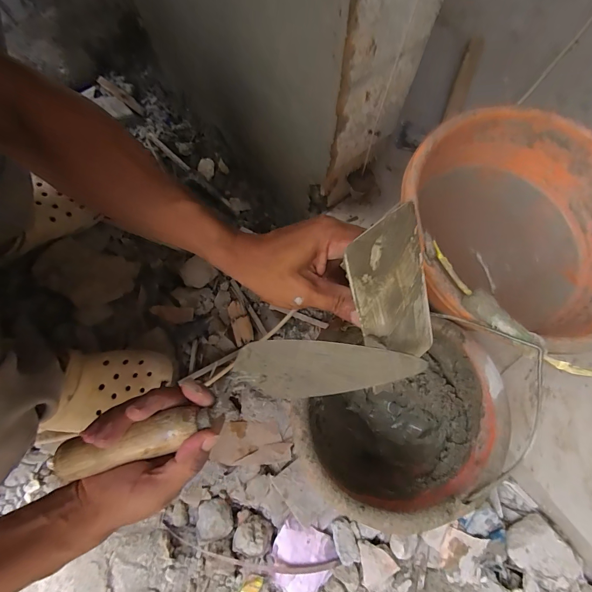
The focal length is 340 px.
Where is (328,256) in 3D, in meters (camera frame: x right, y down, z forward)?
(0.025, -0.031, 0.265)

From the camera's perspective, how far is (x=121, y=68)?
717 mm

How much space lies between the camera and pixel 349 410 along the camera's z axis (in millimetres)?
505

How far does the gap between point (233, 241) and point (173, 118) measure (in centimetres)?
58.6

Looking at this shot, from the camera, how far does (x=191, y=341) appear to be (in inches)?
22.42

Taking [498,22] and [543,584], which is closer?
[543,584]

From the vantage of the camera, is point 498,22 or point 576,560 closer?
point 576,560

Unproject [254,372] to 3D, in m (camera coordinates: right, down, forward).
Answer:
(-0.036, 0.068, 0.297)

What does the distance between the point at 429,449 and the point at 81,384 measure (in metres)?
0.487

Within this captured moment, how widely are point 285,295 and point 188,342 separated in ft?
1.170

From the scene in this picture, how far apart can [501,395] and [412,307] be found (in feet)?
0.764

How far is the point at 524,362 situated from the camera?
507 millimetres

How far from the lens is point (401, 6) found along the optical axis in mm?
273

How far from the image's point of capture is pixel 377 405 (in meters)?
0.524

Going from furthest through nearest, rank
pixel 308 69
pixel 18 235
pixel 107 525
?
pixel 18 235, pixel 308 69, pixel 107 525

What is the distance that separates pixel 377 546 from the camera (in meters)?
0.478

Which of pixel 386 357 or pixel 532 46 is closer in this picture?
pixel 386 357

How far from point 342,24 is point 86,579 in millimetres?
674

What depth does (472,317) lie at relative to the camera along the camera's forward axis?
326 mm

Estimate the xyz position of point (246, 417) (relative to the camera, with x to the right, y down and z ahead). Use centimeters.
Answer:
(-7.7, 18.8, 52.3)

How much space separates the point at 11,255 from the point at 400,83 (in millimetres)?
594

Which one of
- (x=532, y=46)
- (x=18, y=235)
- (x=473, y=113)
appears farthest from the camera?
(x=532, y=46)

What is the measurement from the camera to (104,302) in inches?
21.88
